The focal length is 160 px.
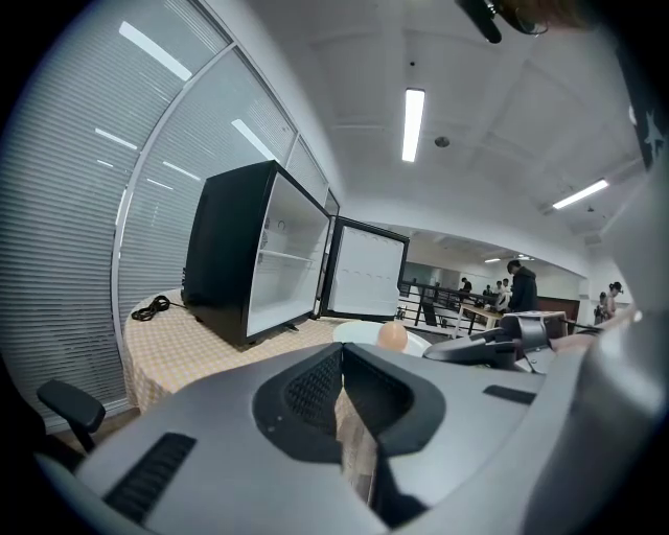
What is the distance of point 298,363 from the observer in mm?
79

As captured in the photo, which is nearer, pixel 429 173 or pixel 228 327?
pixel 228 327

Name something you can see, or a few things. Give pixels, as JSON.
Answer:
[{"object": "plate", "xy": [360, 332]}]

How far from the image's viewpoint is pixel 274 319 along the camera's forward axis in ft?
1.603

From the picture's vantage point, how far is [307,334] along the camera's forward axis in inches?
21.42

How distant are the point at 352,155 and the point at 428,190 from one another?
178.4cm

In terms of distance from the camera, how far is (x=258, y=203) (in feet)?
1.089

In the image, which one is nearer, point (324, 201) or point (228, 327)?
point (228, 327)

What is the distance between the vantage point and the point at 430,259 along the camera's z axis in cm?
406.8

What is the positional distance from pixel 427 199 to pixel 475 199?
1143 millimetres

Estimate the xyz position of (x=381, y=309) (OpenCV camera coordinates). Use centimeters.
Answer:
(21.9, 20.7, 75.6)

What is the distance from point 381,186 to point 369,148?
86.0 cm

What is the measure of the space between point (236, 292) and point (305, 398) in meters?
0.354

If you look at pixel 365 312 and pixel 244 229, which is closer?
pixel 244 229

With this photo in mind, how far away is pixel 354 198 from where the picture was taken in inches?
133.46

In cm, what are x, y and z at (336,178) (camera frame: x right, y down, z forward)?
(-1.4, -173.3, 279.6)

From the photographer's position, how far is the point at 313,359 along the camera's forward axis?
0.083 metres

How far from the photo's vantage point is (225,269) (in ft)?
1.173
